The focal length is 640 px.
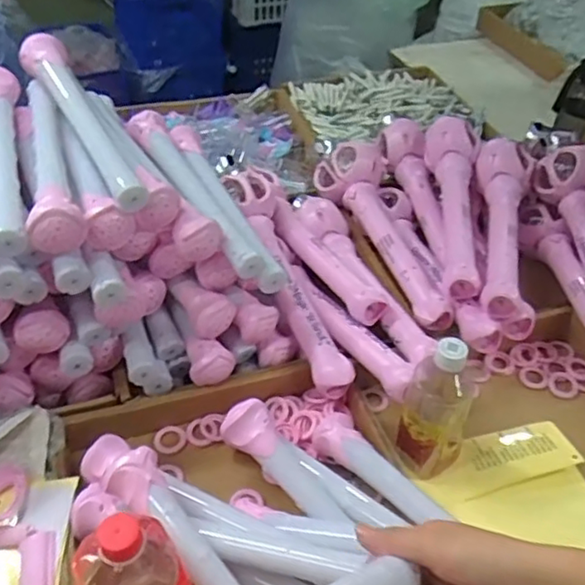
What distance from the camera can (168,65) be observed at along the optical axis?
7.223ft

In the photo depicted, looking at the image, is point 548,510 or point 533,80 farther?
point 533,80

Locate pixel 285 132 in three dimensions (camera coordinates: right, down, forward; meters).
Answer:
(-0.013, -0.296, 1.176)

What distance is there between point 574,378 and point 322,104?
68.9 centimetres

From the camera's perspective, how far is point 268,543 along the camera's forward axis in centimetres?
56.6

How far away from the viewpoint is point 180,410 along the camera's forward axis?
0.75 metres

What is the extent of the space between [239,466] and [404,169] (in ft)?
1.77

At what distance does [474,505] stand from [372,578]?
35.6cm

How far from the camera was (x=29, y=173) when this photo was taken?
682 mm

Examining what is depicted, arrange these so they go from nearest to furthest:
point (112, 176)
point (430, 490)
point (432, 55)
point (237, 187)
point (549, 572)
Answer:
point (549, 572) → point (112, 176) → point (430, 490) → point (237, 187) → point (432, 55)

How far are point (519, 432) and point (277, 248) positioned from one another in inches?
14.85

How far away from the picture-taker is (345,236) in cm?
90.7

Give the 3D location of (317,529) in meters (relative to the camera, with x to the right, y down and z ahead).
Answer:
(0.024, 0.225, 0.603)

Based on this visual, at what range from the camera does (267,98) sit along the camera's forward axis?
1232 millimetres

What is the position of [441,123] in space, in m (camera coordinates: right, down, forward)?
(0.225, -0.255, 0.958)

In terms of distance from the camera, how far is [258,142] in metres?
1.16

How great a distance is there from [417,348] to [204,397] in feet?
0.86

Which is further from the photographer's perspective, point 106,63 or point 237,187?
point 106,63

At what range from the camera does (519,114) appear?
1.22 metres

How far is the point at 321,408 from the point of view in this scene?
0.76m

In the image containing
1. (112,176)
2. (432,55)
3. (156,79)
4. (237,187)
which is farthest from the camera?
(156,79)

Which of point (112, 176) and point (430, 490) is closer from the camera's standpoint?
point (112, 176)

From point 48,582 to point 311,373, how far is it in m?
0.35
